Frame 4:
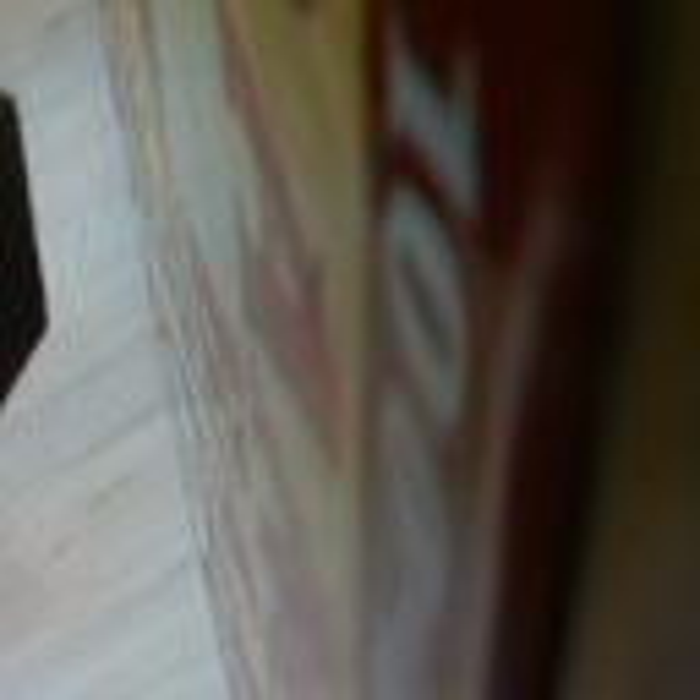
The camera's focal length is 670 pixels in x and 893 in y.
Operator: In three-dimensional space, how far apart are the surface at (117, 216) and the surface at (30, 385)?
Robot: 1.5in
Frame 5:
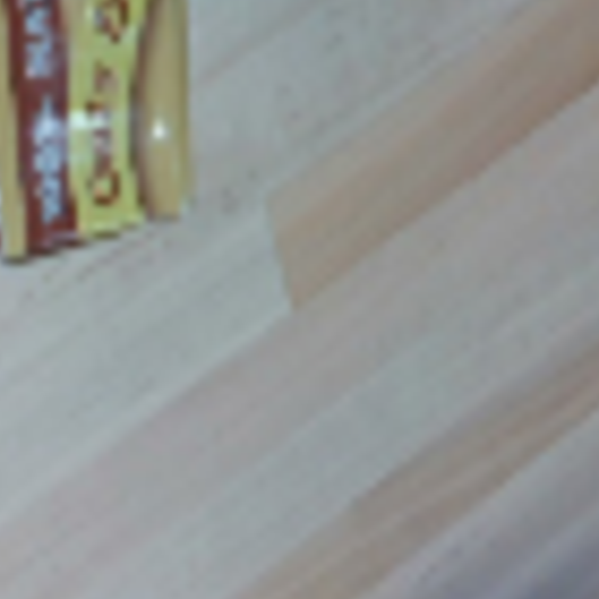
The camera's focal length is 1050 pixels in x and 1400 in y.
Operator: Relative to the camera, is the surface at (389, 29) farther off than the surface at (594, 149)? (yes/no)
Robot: No
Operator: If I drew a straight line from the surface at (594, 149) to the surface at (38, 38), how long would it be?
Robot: 10.6in
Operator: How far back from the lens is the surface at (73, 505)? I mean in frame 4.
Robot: 7.0in
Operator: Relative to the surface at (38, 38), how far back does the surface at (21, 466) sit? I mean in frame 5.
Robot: 6.8in
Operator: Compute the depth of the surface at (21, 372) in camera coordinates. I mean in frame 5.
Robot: 12.8in
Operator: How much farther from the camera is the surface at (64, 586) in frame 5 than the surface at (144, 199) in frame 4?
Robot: 9.2in
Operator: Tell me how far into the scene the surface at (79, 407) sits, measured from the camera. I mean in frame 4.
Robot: 6.5in
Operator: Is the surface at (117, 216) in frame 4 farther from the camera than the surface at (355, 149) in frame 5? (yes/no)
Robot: No
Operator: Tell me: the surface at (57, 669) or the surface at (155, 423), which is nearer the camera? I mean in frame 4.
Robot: The surface at (155, 423)
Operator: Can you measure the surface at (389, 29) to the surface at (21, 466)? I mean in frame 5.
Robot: 6.2in
